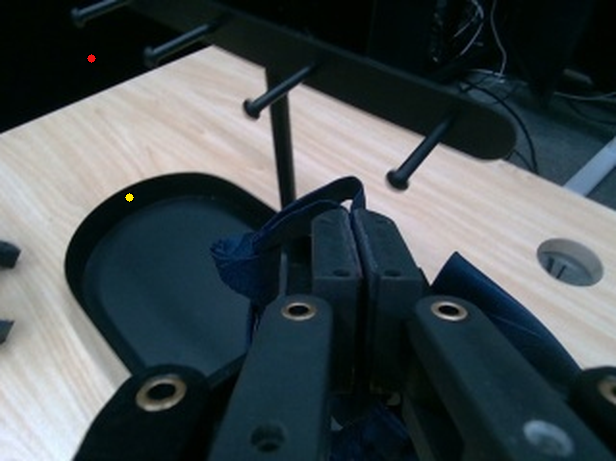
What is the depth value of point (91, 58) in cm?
Close to 99.7 cm.
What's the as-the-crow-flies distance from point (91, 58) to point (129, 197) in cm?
81.2 cm or so.
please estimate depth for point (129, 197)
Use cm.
Point (129, 197) sits about 37.4 cm away.
